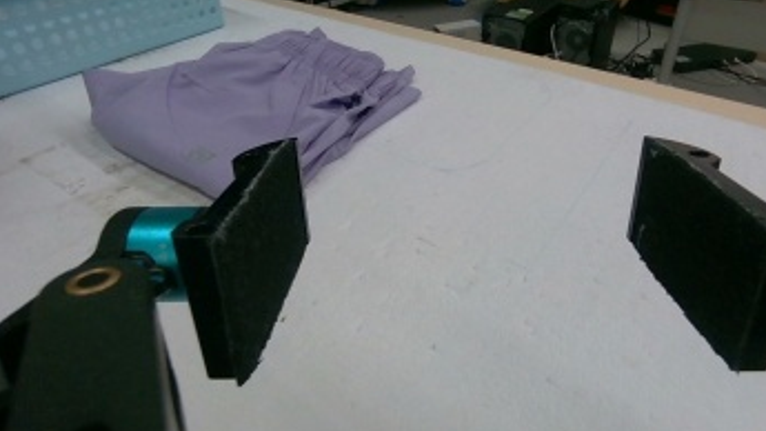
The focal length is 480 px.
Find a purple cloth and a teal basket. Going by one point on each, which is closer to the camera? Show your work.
Purple cloth: pixel (283, 87), depth ≈ 39.9 cm
Teal basket: pixel (69, 5), depth ≈ 44.9 cm
Depths: 39.9 < 44.9
Closer: purple cloth
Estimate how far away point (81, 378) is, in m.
0.051
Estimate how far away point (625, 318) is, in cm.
23.9
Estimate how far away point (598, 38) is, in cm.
174.5
